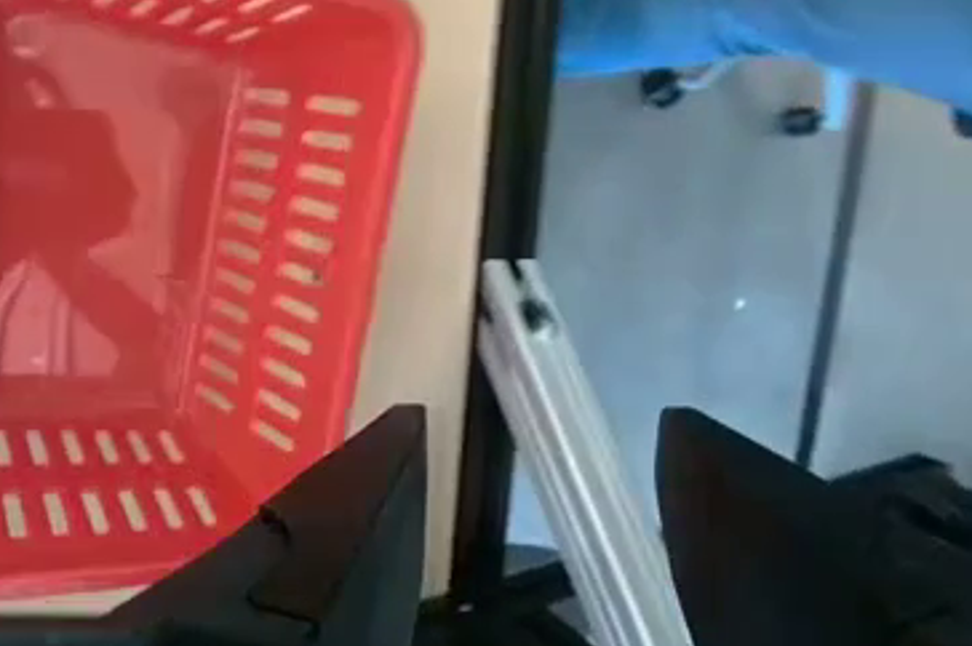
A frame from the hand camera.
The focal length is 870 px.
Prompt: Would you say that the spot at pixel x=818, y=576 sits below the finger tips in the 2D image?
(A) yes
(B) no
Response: (A) yes

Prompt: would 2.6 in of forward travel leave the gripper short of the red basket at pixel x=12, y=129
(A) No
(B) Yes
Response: (B) Yes

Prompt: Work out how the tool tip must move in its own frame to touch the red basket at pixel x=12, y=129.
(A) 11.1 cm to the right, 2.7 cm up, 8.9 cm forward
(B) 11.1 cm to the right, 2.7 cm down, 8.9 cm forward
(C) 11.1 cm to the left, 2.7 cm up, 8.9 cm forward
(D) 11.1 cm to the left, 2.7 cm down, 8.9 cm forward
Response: (C) 11.1 cm to the left, 2.7 cm up, 8.9 cm forward

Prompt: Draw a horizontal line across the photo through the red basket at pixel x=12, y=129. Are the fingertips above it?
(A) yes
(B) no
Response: (B) no

